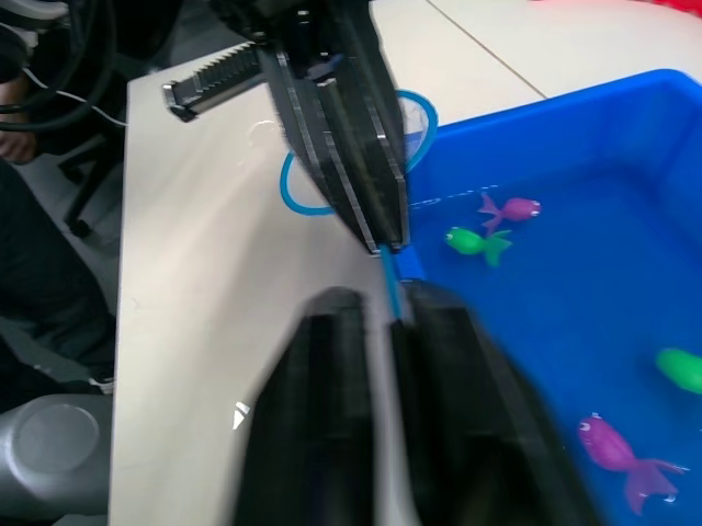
depth excess of point column 48, row 271 over point column 568, row 102:
22.2 in
point column 245, row 209 distance from lens:
14.2 in
distance camera to point column 240, row 169:
15.7 in
distance from camera to point column 495, row 218:
10.9 in
real distance point column 71, row 286 to point column 568, row 102:
36.3 in
point column 71, row 286 depth:
33.3 in
